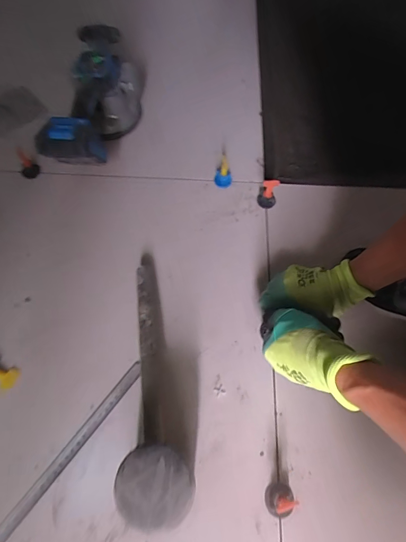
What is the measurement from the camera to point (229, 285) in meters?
0.540

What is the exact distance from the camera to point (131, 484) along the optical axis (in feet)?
1.010

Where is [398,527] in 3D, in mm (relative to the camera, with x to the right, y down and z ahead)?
(232, 303, 404)

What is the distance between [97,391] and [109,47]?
1.899 feet

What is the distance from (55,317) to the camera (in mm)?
504

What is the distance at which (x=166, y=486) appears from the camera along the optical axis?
12.19 inches

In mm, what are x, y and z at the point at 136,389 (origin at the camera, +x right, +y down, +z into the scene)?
(-88, 157, 454)

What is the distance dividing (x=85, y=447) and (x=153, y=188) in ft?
1.325

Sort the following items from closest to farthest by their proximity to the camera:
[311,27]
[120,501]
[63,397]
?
[120,501], [63,397], [311,27]

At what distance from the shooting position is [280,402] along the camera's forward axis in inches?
17.93

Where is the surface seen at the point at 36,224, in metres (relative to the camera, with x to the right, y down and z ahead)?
(-0.277, -0.077, 0.567)

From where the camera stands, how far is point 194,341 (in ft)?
1.617

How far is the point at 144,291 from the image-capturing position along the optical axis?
1.565ft

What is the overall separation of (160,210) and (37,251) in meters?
0.208

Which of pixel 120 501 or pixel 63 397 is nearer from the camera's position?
pixel 120 501

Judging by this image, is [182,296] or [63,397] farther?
[182,296]

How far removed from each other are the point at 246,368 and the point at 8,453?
1.039ft

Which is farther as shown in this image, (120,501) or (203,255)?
(203,255)

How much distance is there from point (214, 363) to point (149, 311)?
4.62 inches

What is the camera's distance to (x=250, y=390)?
464 mm

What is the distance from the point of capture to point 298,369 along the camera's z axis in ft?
1.208

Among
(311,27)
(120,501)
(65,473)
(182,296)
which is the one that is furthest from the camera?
(311,27)

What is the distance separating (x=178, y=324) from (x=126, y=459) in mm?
212
